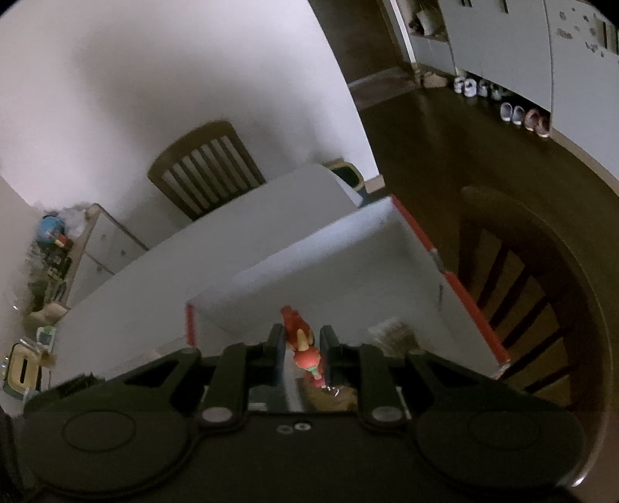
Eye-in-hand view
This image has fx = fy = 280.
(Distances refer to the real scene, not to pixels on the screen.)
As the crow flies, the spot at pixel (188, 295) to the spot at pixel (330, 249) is 319 mm.
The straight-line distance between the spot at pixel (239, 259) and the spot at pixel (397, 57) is 2970 mm.
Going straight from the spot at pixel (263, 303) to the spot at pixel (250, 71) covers 1016 mm.
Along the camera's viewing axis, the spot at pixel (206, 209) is 1342 mm out.
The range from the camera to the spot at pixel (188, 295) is 524 mm.
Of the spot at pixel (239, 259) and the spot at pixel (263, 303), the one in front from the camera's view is the spot at pixel (263, 303).
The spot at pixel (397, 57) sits 2285 mm from the camera.
